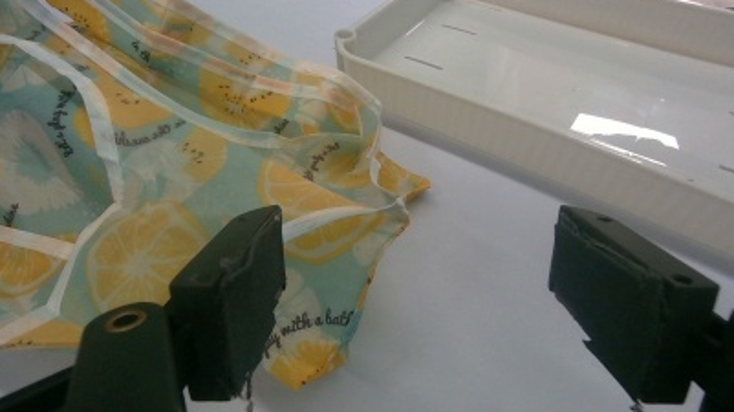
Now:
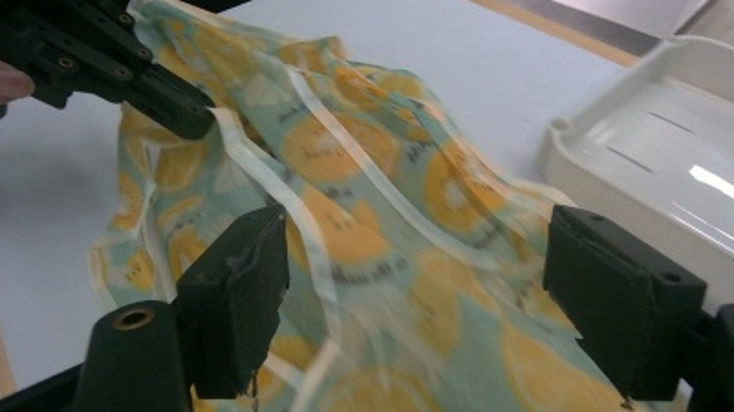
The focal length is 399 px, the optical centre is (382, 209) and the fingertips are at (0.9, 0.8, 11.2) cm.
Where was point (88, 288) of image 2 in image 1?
out of view
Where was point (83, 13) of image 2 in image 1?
out of view
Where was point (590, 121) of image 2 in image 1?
[382, 35]
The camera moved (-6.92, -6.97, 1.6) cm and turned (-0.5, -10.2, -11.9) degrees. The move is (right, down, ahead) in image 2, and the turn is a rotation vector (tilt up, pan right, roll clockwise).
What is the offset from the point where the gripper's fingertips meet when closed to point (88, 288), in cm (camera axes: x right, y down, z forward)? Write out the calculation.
Match in image 1: out of view, so can't triangulate
Depth by eye: about 24.7 cm
Right of the camera: about -18.4 cm
Down from the camera: about 4.9 cm
Offset = (right, down, depth) - fingertips = (-18.4, 4.9, 24.7) - (0.9, 0.8, 11.2) = (-19.3, 4.1, 13.5) cm
Would the fingertips close on that exact spot? no
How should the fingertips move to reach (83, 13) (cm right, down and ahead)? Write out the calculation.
Match in image 1: out of view, so can't triangulate
Depth by eye: about 19.3 cm
Right of the camera: about -14.7 cm
Down from the camera: about -9.6 cm
Offset = (right, down, depth) - fingertips = (-14.7, -9.6, 19.3) - (0.9, 0.8, 11.2) = (-15.6, -10.4, 8.1) cm
Would the fingertips close on that exact spot? no
